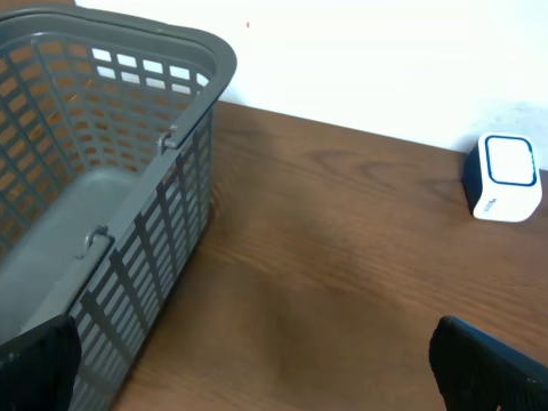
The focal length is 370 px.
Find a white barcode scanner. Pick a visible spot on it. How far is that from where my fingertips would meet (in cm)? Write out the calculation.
Where the fingertips would meet: at (249, 337), depth: about 9.5 cm
White barcode scanner: at (502, 184), depth: about 55.3 cm
Ahead = object depth - fingertip depth = 55.3 - 9.5 = 45.8 cm
Right of the fingertips: about 37.6 cm
Down from the fingertips: about -6.7 cm
Total distance = sqrt(ahead^2 + right^2 + down^2) = sqrt(45.8^2 + 37.6^2 + (-6.7)^2) = 59.6 cm
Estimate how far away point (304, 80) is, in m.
0.683
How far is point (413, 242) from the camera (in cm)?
56.4
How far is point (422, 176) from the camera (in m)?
0.647
